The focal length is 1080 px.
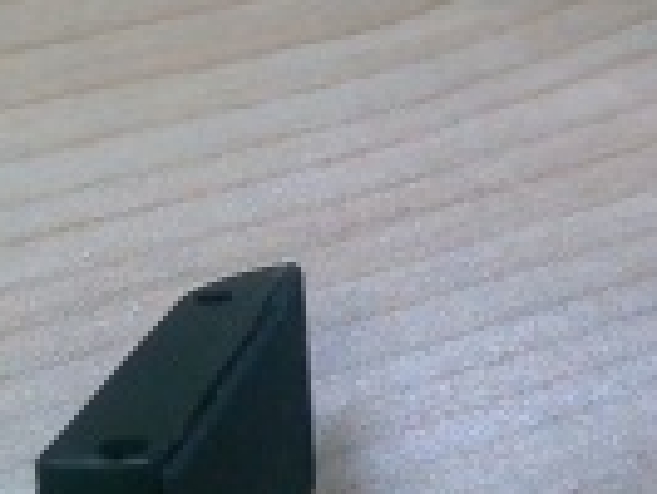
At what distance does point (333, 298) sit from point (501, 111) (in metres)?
0.032

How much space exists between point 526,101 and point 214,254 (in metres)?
0.042

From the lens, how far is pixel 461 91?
13.4cm

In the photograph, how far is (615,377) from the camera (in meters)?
0.111

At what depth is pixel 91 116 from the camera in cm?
13.9

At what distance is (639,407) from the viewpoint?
4.30 inches

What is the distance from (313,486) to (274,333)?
0.095 feet

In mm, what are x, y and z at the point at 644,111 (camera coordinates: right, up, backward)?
(39, 17, -128)

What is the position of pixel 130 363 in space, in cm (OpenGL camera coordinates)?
(-1.3, -0.8, -7.9)

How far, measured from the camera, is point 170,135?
0.136 meters

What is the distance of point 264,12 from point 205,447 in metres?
0.085

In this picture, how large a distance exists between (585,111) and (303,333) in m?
0.055

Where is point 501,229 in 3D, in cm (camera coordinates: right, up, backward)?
(2.0, 0.2, -12.3)

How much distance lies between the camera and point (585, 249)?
4.72 inches

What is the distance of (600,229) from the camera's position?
121mm

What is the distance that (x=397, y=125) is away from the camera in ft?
0.433

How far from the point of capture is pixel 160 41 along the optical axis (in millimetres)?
144

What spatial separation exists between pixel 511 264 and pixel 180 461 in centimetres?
6.1
